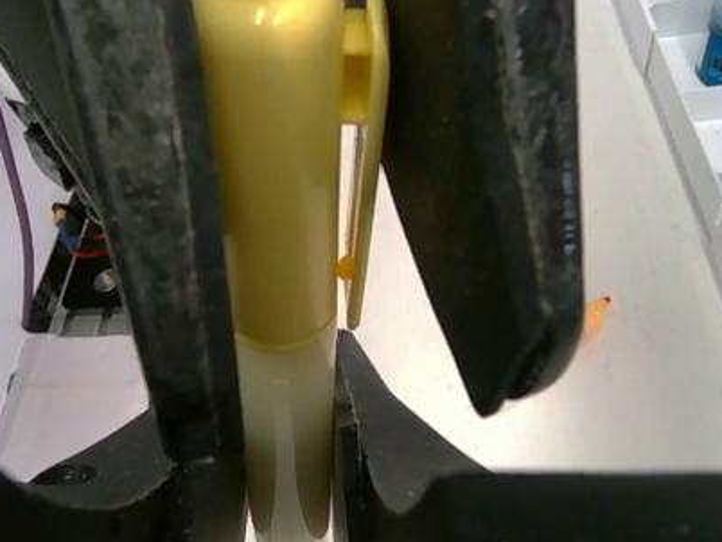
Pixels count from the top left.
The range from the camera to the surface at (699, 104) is 0.521 metres.
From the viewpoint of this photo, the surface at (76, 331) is 0.503 metres away.
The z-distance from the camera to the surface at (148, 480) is 0.070 metres.
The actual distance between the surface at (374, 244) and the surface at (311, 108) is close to 0.446 metres.
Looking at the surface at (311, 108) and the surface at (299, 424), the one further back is the surface at (299, 424).
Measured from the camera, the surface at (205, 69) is 0.061 metres away.
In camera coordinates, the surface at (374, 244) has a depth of 0.511 metres.
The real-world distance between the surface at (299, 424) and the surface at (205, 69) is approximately 0.054 metres.
